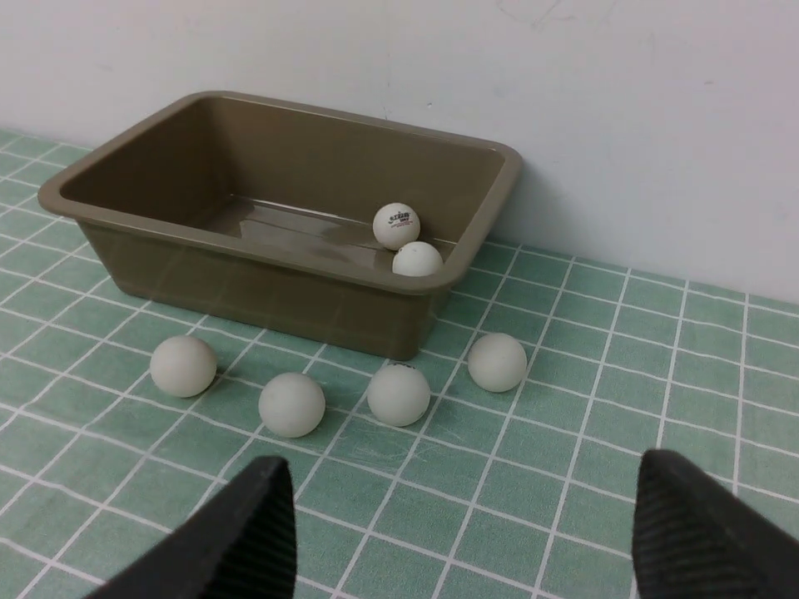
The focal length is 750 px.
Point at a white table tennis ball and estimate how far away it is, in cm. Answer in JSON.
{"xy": [183, 356], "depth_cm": 47.9}
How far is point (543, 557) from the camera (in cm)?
41.2
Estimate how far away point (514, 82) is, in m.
0.601
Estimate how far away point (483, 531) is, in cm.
42.4
